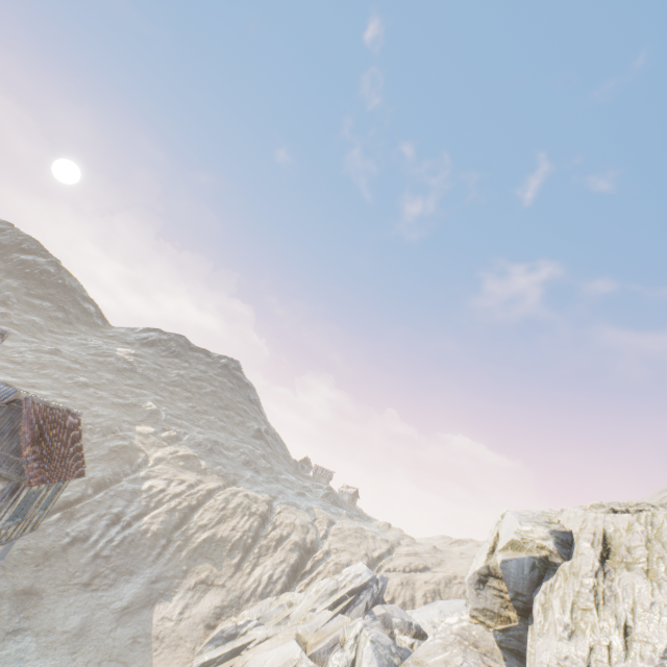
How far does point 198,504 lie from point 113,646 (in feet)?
72.6

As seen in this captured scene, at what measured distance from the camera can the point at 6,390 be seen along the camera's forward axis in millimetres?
16844

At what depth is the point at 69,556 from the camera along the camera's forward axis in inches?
1235

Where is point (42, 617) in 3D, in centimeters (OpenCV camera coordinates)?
(-2249, 2193, 2575)

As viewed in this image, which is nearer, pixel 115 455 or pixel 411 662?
pixel 411 662

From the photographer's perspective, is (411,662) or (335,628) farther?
(335,628)

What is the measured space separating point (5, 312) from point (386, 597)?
94244 mm

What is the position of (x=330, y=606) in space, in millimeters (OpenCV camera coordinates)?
(-234, 24528, 30016)

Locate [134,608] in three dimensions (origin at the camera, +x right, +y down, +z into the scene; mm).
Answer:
(-17701, 24484, 29734)

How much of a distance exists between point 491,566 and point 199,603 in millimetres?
27737

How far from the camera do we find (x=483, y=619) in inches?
950

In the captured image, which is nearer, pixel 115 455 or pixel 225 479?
pixel 115 455

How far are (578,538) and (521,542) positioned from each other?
3.53m

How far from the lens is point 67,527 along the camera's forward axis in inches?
1325

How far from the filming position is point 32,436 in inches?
587

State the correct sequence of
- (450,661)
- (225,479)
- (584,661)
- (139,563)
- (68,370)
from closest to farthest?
(584,661) < (450,661) < (139,563) < (225,479) < (68,370)

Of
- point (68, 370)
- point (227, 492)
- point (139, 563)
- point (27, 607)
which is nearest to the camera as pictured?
point (27, 607)

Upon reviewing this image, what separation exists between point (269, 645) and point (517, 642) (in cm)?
1901

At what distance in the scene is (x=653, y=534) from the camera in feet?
56.8

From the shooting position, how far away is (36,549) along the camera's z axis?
30.3 meters

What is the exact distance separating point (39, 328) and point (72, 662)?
79870 millimetres

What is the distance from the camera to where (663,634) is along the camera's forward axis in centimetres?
1407

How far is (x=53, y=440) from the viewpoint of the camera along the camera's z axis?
16859 millimetres
